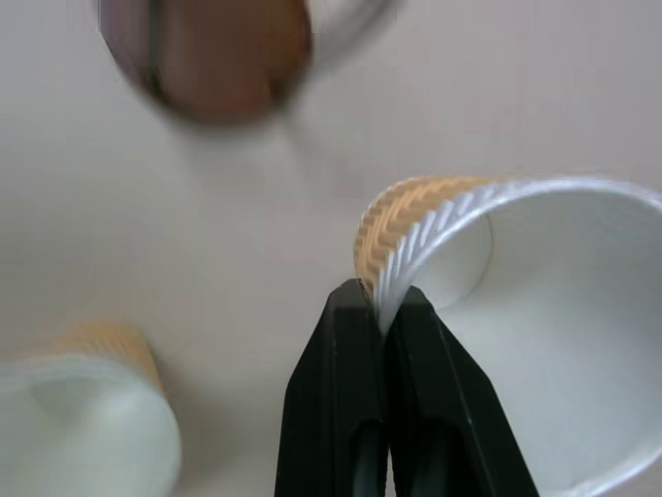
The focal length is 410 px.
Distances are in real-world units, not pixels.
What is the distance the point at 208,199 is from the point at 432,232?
6.93 inches

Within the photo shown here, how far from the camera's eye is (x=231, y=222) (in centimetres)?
23.1

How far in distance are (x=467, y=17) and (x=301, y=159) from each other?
0.150m

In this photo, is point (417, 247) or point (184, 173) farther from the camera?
point (184, 173)

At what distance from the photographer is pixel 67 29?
0.616ft

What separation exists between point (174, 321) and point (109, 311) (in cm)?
3.4

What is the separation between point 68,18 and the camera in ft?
0.614

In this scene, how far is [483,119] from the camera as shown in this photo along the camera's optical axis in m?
0.291

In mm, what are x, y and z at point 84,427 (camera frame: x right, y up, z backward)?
(-130, -96, -218)

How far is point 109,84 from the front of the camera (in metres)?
0.198

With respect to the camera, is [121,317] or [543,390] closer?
[543,390]

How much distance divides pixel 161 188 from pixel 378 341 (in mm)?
181

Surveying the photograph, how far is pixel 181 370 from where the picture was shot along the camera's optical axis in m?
0.232

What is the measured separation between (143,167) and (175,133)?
0.024 meters

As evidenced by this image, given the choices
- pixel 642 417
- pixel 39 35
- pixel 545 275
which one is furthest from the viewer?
pixel 39 35

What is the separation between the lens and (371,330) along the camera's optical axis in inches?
2.72

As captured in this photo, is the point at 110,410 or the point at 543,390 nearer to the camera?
the point at 543,390

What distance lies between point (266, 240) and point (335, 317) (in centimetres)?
17.4

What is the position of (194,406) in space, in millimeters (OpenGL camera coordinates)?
(-76, -92, -237)

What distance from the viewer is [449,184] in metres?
0.077

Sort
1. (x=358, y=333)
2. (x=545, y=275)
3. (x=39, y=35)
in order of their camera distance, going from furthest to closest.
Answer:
(x=39, y=35), (x=545, y=275), (x=358, y=333)

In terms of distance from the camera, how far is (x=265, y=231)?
0.783 ft

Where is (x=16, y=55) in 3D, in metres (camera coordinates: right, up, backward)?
(-0.140, 0.088, -0.184)
